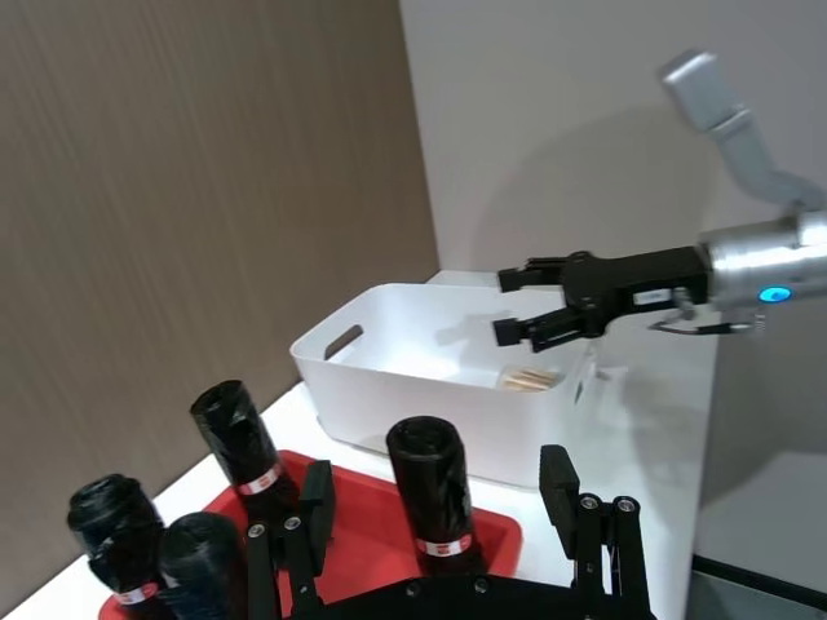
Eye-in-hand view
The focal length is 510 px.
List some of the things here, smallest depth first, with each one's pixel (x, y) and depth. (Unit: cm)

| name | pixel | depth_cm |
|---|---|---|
| black cylindrical bottle | [202, 559] | 24.3 |
| black cylindrical bottle | [427, 454] | 28.6 |
| black cylindrical bottle | [119, 530] | 29.7 |
| black cylindrical bottle | [231, 426] | 36.6 |
| red tray | [371, 547] | 43.2 |
| white plastic bin | [393, 353] | 69.4 |

